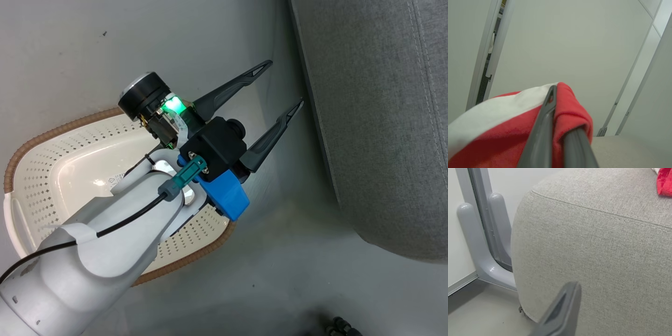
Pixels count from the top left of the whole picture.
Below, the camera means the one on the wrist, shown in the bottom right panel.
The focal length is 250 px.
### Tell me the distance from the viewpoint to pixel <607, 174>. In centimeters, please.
36.1 centimeters.

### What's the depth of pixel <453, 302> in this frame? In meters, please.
0.718 meters.

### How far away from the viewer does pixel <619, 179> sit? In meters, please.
0.342 meters.

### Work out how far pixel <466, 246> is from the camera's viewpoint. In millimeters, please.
650 millimeters.

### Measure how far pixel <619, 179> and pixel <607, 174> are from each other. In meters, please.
0.024 meters.

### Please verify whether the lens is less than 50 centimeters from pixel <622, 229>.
Yes.

